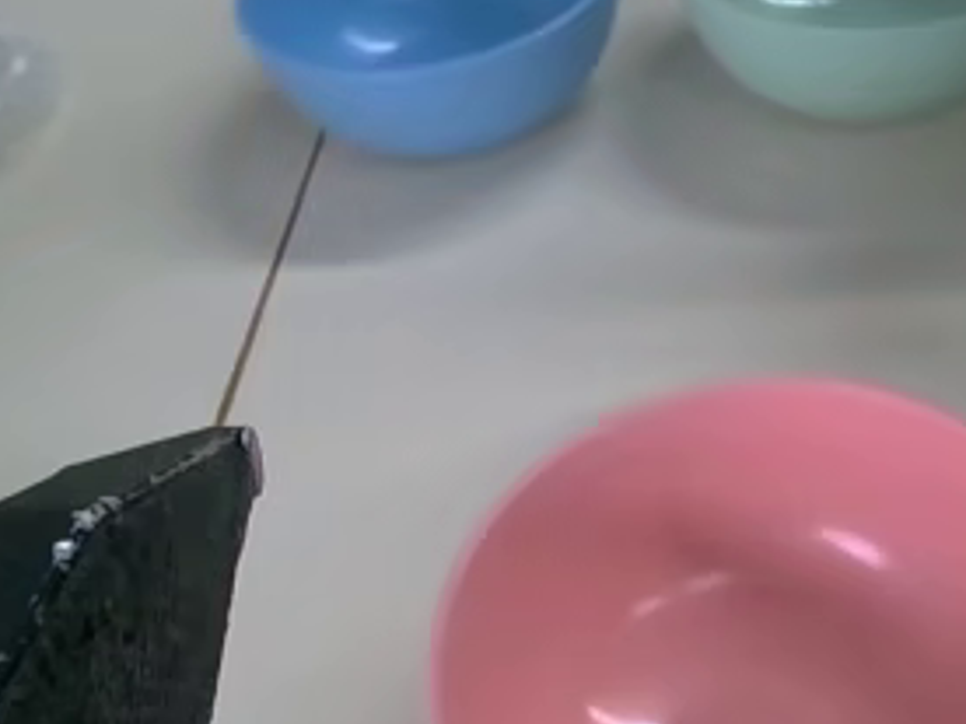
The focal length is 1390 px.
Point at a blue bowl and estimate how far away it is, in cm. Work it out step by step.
Position in the image: (432, 19)
Endpoints: (239, 13), (614, 13)
Apparent span = 614 - 239 = 375 px
True span ≈ 11.6 cm
Depth = focal length × true span / apparent span = 1390 × 11.6 / 375 = 43.0 cm
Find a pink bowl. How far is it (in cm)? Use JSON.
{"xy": [782, 652], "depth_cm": 28.7}
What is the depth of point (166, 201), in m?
0.436
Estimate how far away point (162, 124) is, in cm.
46.7
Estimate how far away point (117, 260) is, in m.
0.417
